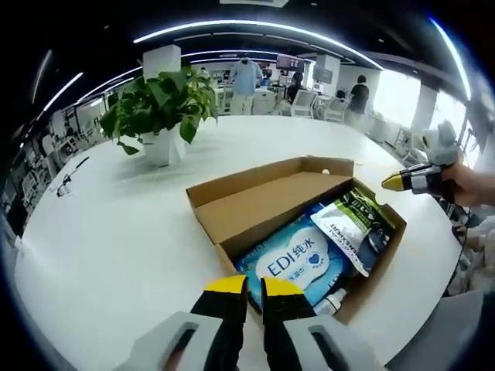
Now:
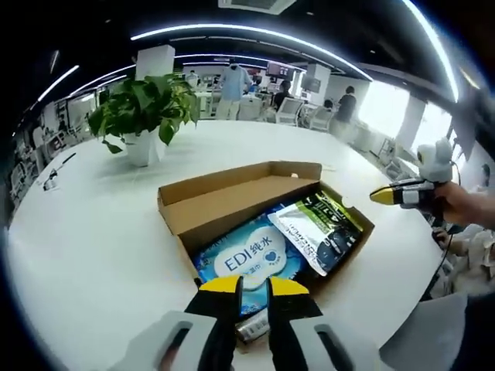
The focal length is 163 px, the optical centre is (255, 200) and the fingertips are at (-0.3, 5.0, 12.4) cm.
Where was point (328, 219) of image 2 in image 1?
[365, 218]
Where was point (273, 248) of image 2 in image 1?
[316, 250]
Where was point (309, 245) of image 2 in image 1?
[351, 246]
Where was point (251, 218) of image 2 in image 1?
[291, 220]
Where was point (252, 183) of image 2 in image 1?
[282, 180]
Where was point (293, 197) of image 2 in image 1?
[331, 196]
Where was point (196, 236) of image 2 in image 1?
[237, 241]
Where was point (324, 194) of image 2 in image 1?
[358, 191]
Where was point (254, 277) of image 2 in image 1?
[299, 282]
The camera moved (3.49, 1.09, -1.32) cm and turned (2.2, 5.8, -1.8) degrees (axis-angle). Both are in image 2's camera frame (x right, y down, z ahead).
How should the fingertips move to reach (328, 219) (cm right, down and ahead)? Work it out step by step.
Match in image 1: (365, 218)
Lens distortion: too large to triangulate
Estimated depth ~ 25.6 cm
Right of the camera ~ 12.4 cm
Down from the camera ~ 3.2 cm
From the fingertips = (right, down, depth) - fingertips = (12.4, 3.2, 25.6) - (-0.3, 5.0, 12.4) = (12.7, -1.8, 13.2) cm
If I closed now, would that point be between the fingertips? no
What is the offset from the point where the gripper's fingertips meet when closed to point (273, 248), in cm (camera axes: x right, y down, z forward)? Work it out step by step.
Match in image 1: (316, 250)
Lens distortion: too large to triangulate
Estimated depth ~ 22.8 cm
Right of the camera ~ 2.6 cm
Down from the camera ~ 6.9 cm
From the fingertips = (right, down, depth) - fingertips = (2.6, 6.9, 22.8) - (-0.3, 5.0, 12.4) = (2.9, 1.9, 10.4) cm
If I closed now, would that point be between the fingertips? no
